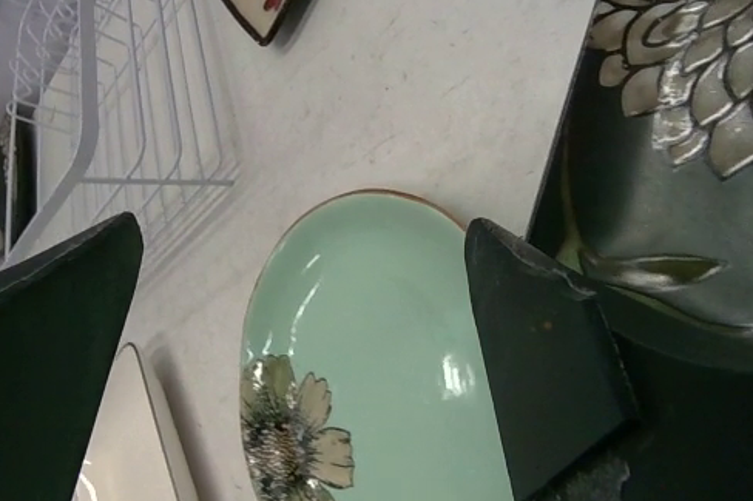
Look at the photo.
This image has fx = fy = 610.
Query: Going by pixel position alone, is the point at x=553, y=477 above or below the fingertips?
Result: Below
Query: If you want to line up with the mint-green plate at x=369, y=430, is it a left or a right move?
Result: Right
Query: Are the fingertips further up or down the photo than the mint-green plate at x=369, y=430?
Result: Up
